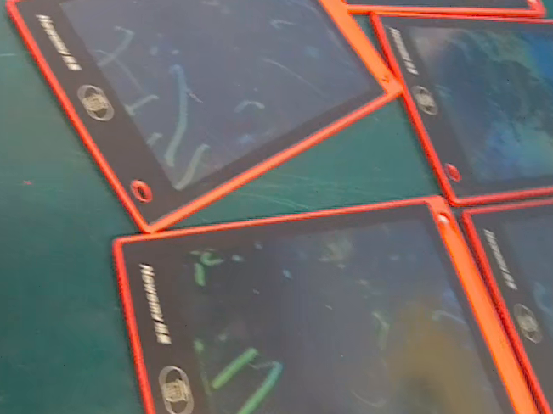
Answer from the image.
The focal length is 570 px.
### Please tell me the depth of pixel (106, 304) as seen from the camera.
249 mm.

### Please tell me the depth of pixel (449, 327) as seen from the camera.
345 mm.

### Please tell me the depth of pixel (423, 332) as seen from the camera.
334 mm.

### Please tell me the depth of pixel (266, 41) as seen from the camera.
357 mm.

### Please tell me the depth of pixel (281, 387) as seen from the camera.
279 mm.

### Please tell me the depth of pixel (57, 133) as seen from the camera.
265 mm.

